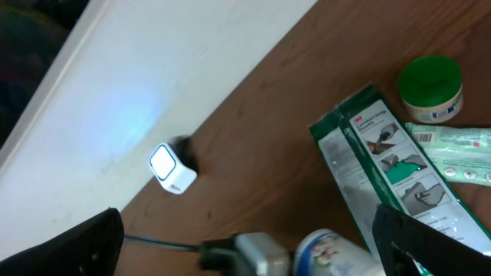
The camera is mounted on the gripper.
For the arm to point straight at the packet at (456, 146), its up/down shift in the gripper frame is 75 mm down.
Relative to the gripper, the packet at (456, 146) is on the right.
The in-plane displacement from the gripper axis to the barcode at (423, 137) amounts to 256 mm right and 76 mm down.
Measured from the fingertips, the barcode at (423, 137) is 365 mm away.
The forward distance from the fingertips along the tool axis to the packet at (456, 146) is 218 mm.
